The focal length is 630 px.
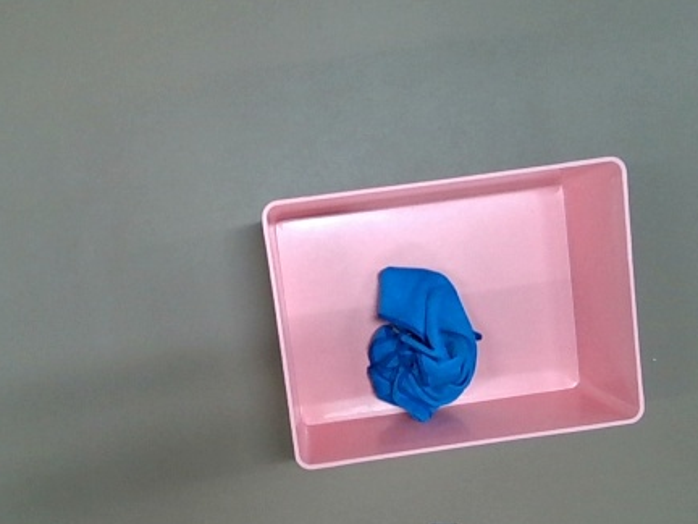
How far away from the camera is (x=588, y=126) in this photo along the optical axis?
0.670 m

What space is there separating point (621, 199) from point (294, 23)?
0.349 meters

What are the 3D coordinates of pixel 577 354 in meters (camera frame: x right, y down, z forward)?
(0.239, 0.099, 0.678)

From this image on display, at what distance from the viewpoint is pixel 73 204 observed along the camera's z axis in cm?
61.0

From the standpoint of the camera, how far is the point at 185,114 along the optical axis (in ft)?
2.036

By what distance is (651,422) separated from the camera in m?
0.690

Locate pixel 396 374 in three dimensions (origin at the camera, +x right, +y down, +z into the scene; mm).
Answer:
(47, 113, 627)

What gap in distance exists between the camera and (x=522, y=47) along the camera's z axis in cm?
65.9

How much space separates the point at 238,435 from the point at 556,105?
0.468 metres

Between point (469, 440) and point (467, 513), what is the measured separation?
0.454 ft

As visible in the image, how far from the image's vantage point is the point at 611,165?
58.9 centimetres

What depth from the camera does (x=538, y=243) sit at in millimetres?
669

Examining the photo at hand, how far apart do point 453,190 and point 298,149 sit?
0.157m

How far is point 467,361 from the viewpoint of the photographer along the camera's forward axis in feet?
2.032

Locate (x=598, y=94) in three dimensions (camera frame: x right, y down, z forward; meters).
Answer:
(0.250, -0.167, 0.670)

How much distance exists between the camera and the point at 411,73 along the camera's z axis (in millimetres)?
647

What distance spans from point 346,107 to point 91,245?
0.956 feet

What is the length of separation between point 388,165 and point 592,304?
9.70 inches
